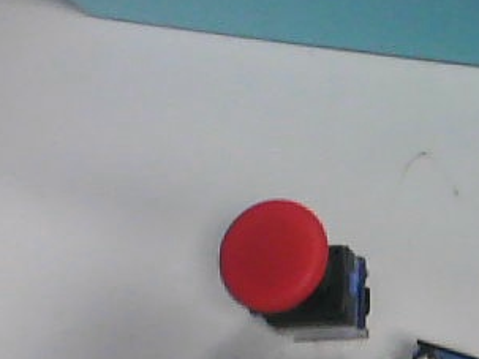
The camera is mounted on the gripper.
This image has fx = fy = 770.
The estimated width of the red button seen at <275, 250> is 1.5 inches.
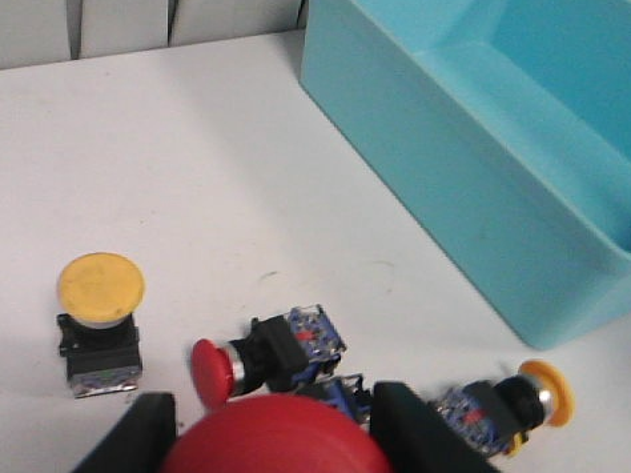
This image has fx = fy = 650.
The estimated width of the yellow button seen at <99, 285> is 1.4 inches.
